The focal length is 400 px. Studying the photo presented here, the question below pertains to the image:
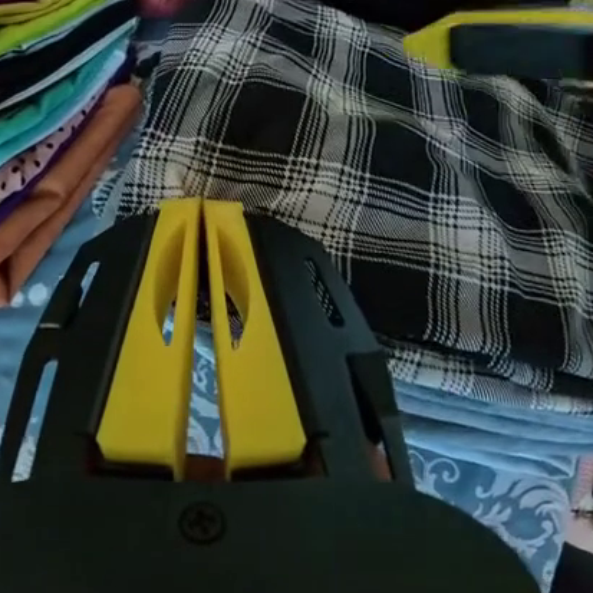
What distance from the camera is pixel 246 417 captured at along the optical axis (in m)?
0.072

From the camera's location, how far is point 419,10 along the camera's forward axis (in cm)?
37.8

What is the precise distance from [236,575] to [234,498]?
11 millimetres

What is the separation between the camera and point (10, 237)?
0.982ft

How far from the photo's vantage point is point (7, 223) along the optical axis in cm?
29.7

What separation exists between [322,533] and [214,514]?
0.052 feet

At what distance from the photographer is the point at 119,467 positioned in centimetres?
6.3

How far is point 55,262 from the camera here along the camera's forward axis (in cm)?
34.4

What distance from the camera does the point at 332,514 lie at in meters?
0.057

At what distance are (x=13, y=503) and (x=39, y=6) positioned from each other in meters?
0.394

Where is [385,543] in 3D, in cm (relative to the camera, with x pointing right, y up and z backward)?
(1.5, -3.7, -5.5)

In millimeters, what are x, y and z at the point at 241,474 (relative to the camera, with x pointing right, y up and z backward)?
(-8, -32, -69)

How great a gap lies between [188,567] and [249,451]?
0.078 ft

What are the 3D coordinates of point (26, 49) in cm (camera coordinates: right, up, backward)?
(-23.6, 21.7, -25.5)

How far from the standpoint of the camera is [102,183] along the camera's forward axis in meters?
0.380

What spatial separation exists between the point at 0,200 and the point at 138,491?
34.8cm

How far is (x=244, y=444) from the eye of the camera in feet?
0.227
